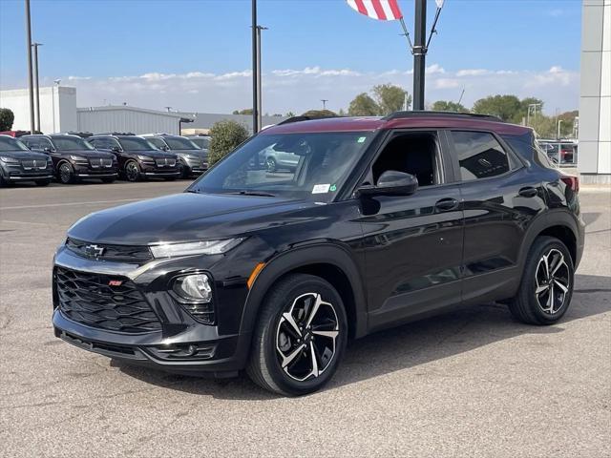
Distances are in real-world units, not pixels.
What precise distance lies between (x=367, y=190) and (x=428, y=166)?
0.94 meters

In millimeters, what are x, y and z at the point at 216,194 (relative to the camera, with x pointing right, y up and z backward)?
(-666, 260, -5613)

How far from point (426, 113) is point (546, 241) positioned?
1.67m

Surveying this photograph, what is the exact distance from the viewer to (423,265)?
17.9ft

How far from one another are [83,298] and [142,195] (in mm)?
16629

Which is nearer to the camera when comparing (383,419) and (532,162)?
(383,419)

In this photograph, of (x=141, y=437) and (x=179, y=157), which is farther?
(x=179, y=157)

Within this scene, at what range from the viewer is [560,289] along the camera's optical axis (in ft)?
22.2

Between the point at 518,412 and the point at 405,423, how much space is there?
0.73 meters

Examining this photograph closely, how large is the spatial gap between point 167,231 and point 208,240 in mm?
270

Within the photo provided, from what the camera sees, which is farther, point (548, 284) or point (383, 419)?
point (548, 284)

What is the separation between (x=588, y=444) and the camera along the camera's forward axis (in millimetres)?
4062

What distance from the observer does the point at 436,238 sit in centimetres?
555

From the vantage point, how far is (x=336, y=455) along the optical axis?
3.88 m

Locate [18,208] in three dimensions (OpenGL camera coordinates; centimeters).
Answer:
(-656, 47, -1720)

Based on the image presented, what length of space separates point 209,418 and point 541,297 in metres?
3.46

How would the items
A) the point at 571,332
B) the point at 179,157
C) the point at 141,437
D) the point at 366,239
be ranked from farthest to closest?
the point at 179,157 → the point at 571,332 → the point at 366,239 → the point at 141,437

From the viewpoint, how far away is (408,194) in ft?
17.6

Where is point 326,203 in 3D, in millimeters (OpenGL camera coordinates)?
(138, 170, -5047)

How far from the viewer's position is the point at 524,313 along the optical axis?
6.52m

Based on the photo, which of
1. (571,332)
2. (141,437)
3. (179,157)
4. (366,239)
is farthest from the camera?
(179,157)

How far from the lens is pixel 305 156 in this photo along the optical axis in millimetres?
5586

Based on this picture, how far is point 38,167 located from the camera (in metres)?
23.4
